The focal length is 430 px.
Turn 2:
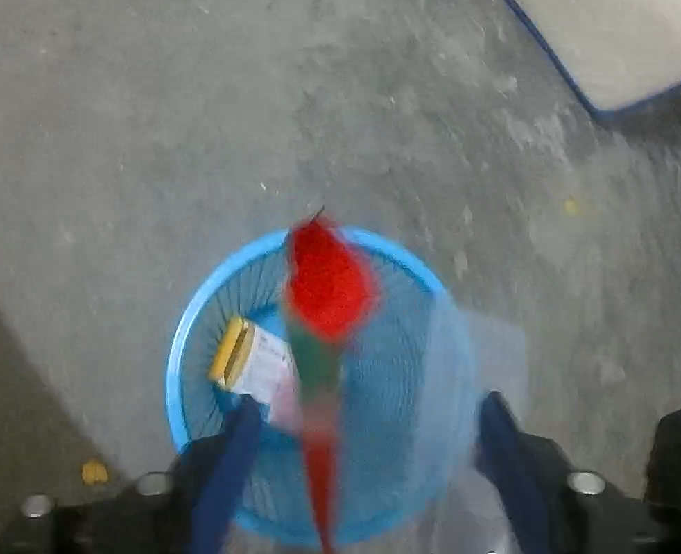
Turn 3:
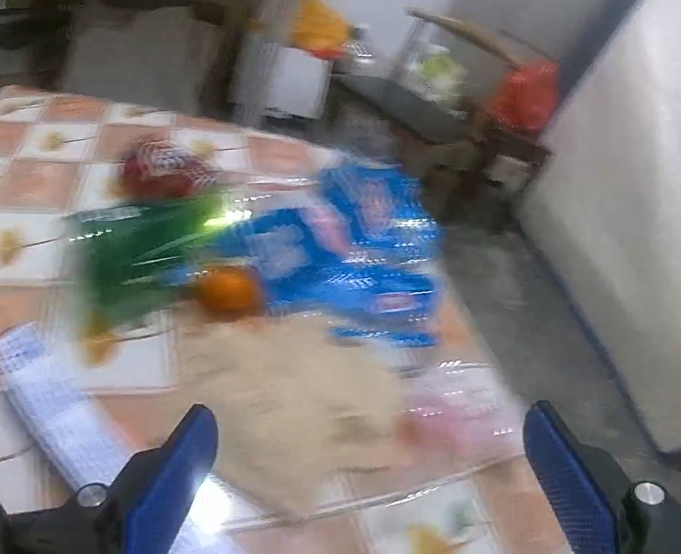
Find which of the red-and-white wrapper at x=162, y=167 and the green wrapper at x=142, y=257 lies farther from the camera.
red-and-white wrapper
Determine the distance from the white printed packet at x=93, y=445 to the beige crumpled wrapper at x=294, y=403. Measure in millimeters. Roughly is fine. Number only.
130
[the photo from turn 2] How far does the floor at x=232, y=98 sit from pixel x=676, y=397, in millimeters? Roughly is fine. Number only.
1189
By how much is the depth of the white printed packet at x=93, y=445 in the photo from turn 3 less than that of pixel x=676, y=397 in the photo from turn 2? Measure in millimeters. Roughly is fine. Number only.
631
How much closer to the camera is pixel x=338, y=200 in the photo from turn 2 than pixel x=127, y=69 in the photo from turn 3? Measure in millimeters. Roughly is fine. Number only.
567
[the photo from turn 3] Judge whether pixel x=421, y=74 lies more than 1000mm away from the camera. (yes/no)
Yes.
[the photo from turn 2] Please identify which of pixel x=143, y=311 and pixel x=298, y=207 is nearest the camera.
pixel x=143, y=311
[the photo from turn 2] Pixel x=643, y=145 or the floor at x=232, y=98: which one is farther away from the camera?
pixel x=643, y=145
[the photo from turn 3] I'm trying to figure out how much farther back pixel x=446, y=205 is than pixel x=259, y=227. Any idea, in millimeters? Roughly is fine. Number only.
1312
